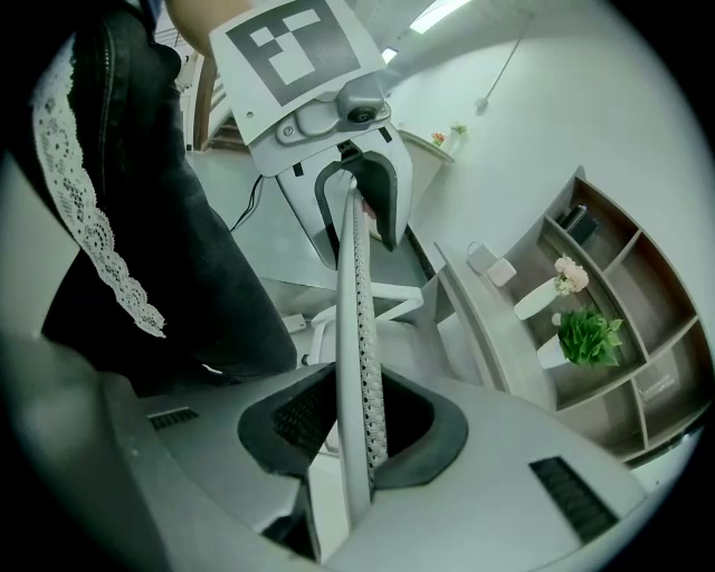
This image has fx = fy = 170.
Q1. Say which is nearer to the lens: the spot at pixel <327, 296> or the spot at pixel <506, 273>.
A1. the spot at pixel <506, 273>

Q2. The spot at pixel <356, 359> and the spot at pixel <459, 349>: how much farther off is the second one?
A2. 67.6 cm

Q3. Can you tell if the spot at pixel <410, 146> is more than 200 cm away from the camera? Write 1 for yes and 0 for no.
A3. 0

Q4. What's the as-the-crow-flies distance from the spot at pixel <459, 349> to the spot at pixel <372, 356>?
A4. 90.1 cm

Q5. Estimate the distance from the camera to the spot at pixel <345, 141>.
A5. 10.5 cm

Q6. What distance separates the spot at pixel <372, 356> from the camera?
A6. 8.0 cm

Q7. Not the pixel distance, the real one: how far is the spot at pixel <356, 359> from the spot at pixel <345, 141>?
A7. 14.8 cm

